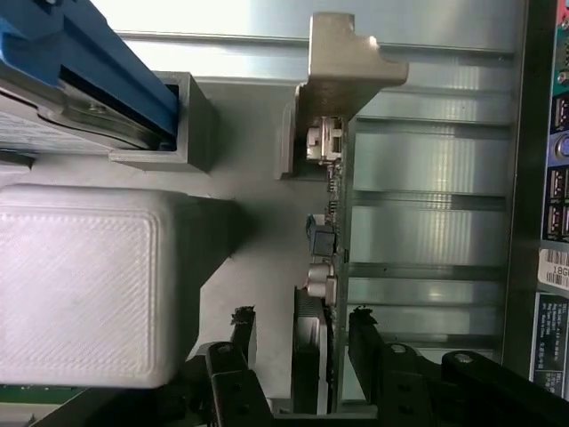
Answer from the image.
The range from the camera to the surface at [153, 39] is 19 centimeters.
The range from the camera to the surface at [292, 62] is 19 centimeters.
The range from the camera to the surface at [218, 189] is 19 centimeters.
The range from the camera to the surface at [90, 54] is 8 centimeters.
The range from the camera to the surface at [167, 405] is 9 centimeters.
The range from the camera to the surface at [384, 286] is 20 centimeters.
